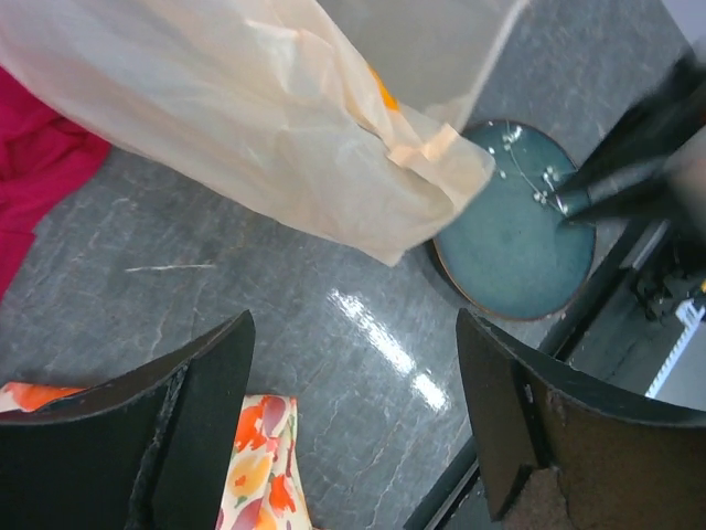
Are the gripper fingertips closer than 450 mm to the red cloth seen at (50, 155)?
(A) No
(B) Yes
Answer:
B
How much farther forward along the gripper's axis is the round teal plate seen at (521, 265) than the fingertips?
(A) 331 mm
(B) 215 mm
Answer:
B
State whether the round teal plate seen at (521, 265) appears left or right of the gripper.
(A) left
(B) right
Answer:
B
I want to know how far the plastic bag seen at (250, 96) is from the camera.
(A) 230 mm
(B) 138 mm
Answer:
A
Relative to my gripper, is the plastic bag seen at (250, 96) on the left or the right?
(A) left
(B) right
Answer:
A
